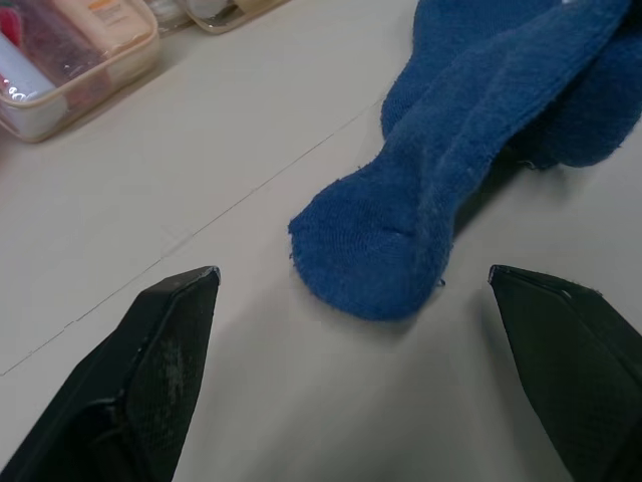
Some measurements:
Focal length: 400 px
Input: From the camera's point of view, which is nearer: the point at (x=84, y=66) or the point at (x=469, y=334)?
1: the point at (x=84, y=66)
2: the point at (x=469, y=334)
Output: 2
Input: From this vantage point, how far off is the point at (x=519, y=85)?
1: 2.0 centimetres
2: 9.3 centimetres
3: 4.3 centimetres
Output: 2
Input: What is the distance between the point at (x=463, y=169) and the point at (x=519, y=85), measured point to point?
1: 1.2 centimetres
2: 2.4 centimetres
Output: 2
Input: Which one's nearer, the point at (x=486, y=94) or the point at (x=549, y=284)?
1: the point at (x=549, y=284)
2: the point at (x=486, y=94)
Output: 1
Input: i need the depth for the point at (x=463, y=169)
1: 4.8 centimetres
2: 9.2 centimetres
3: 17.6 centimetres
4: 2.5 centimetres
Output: 2
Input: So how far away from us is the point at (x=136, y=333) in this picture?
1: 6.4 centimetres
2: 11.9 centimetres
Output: 1
